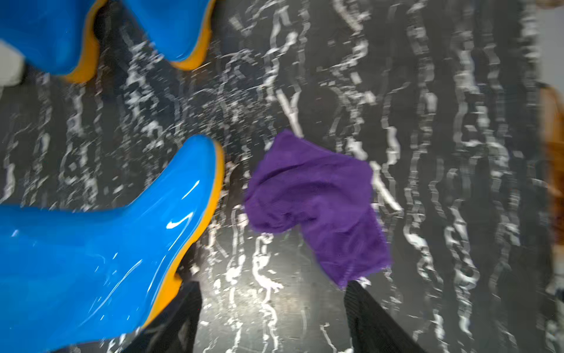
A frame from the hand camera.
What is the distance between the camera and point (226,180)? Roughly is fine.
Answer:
12 inches.
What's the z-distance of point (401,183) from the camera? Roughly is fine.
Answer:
11 inches.
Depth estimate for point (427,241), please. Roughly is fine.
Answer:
11 inches.
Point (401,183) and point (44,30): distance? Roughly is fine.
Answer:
21 inches.
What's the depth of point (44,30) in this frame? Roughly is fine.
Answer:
10 inches.
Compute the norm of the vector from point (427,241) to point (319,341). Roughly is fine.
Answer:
8 inches.
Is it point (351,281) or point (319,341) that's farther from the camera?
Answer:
Point (319,341).
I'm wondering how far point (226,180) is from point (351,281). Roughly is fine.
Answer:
9 inches.
